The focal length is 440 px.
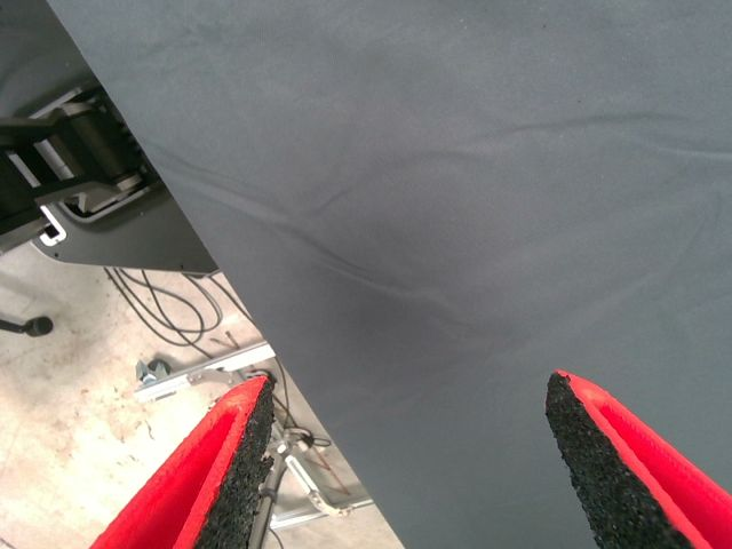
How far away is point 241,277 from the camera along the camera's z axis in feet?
0.98

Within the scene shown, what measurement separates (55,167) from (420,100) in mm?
754

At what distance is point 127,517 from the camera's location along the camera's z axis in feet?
0.21

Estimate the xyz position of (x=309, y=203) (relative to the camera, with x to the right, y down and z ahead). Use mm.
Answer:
(-37, -49, 275)

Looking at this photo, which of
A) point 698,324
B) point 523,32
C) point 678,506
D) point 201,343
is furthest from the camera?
point 201,343

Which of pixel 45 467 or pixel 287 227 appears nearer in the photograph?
pixel 287 227

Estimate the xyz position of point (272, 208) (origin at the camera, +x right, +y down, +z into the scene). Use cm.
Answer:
(-6.0, -4.6, 27.7)

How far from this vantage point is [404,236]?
282mm

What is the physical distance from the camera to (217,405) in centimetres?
8.5

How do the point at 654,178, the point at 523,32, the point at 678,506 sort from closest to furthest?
the point at 678,506
the point at 523,32
the point at 654,178

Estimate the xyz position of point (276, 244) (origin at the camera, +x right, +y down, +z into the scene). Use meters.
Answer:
(-0.060, -0.025, 0.288)

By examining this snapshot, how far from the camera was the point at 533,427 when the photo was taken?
349 mm

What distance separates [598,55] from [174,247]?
898mm

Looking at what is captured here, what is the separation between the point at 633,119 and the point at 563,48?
57 mm

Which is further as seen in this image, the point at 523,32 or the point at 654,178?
the point at 654,178

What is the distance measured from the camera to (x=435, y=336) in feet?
1.03

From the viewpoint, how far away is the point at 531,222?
10.78 inches

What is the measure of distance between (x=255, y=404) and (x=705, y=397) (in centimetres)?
37.1

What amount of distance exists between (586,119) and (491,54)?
0.07 m

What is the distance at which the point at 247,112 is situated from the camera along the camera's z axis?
252 mm

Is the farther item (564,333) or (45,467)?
(45,467)

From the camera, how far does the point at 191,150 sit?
263 mm

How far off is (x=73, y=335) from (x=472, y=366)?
5.289ft
